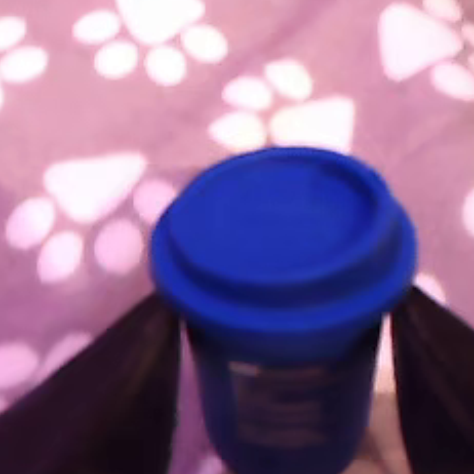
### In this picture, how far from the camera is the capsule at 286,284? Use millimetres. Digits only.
107

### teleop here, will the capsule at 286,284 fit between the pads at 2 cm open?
no

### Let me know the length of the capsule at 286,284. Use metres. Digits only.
0.046

